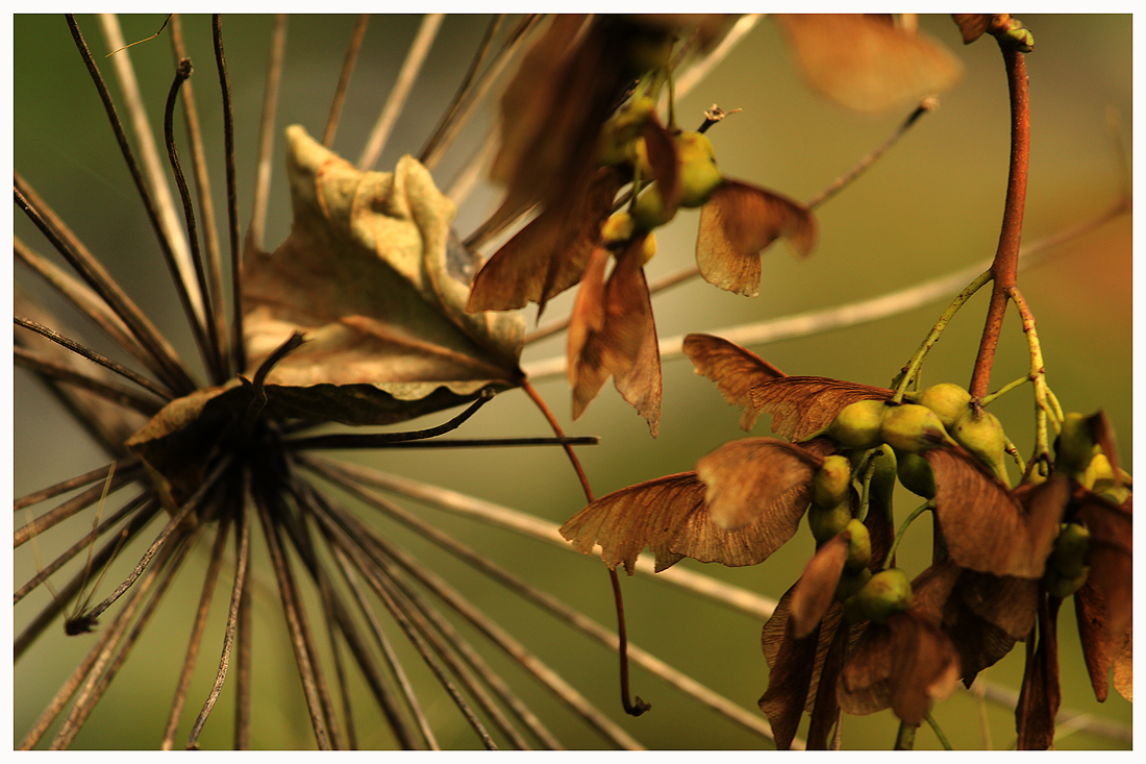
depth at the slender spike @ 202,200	14 cm
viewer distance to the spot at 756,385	10 cm
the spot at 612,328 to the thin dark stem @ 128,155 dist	5 cm
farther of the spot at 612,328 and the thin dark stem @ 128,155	The thin dark stem @ 128,155
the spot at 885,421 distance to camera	9 cm
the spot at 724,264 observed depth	10 cm
